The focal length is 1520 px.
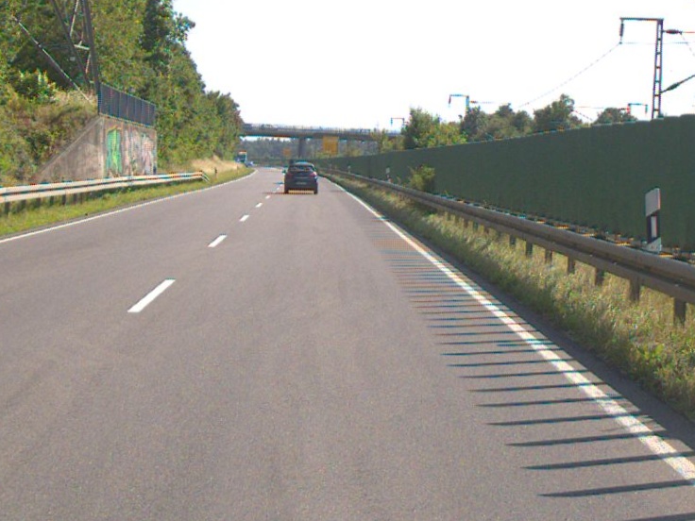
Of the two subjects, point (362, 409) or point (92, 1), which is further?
point (92, 1)

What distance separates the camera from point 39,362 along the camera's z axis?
37.9 feet

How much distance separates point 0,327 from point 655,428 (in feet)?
22.5

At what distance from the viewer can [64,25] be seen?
203ft

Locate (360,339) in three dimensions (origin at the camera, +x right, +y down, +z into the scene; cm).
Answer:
(12, 65, 1348)

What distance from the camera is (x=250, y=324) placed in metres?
14.6

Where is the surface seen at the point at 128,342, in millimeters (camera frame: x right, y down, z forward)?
(-1847, 654, 12979)

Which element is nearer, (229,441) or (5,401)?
(229,441)

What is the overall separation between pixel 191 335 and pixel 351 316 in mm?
2346

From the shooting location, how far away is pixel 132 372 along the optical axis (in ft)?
36.7

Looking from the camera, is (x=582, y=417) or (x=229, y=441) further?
(x=582, y=417)

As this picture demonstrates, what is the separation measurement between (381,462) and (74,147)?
1688 inches

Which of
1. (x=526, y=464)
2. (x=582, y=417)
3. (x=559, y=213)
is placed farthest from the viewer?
(x=559, y=213)

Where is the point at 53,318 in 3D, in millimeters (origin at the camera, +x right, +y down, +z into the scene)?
(-2866, 534, 14929)

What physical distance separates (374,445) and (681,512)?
210 cm

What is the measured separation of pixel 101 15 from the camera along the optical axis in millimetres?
65440

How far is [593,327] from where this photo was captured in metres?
14.4

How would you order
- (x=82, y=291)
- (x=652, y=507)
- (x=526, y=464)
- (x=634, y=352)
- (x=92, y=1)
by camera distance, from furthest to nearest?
(x=92, y=1) > (x=82, y=291) > (x=634, y=352) > (x=526, y=464) > (x=652, y=507)

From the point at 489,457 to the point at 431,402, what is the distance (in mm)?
1826

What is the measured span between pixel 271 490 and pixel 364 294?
1076 centimetres

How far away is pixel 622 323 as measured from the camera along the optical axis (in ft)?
48.5

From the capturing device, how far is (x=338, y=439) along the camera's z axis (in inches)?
339

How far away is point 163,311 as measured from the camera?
15.5 metres
